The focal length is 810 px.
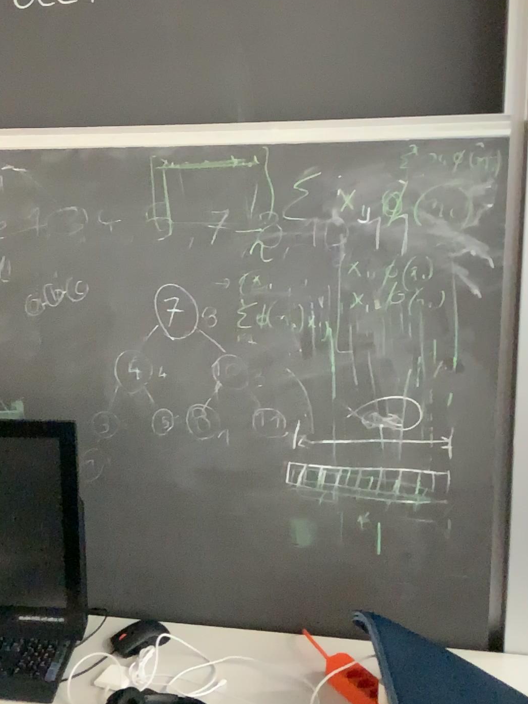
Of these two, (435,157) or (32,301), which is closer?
(435,157)

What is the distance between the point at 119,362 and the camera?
1.50 metres

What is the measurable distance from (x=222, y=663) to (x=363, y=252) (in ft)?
2.49

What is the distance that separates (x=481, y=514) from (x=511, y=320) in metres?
0.35

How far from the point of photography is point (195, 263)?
1423 mm

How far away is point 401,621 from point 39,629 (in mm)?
650

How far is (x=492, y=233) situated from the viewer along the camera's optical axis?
133 centimetres

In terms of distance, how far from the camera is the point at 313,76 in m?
1.42

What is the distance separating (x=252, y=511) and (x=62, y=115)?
83cm

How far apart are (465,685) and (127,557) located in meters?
0.69

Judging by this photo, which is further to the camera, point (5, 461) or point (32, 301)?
point (32, 301)

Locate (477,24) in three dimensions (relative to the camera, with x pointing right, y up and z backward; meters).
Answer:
(0.36, 0.55, -1.35)

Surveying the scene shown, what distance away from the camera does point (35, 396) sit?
1.54m

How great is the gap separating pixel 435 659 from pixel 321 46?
101cm

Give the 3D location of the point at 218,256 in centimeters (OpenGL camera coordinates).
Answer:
(-8, 17, -141)

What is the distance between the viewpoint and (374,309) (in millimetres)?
1395

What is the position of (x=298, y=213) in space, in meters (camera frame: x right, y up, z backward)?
(0.06, 0.23, -1.37)

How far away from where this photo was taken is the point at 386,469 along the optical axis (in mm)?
1465

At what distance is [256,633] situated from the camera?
1.56 meters

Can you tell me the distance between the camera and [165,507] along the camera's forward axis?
156 cm
